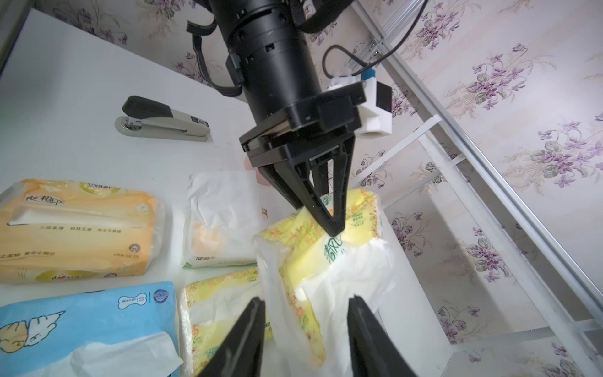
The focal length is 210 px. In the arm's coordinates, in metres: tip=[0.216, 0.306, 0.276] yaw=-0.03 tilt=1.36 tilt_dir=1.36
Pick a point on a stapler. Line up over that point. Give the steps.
Stapler: pixel (163, 120)
Going straight down, the gripper lands at: (172, 369)
Gap right in the picture ≈ -0.151 m
Gap up in the picture ≈ 0.316 m
Picture right, in the arm's axes = (cos(yaw), sin(yaw)) = (cos(-0.03), sin(-0.03)) = (1.000, -0.030)
Picture up, in the arm's axes = (-sin(yaw), cos(yaw)) = (0.030, 1.000)
Move = gap right × picture right + gap up × picture up = -0.151 × (1.000, -0.030) + 0.316 × (0.030, 1.000) = (-0.142, 0.321) m
Goal = tip + move = (0.216, 0.306) + (-0.142, 0.321) = (0.074, 0.627) m
Length of the move = √((-0.142)² + 0.321²) = 0.351 m
Lined up before moving (within 0.02 m)? 0.351 ≥ 0.02, so no
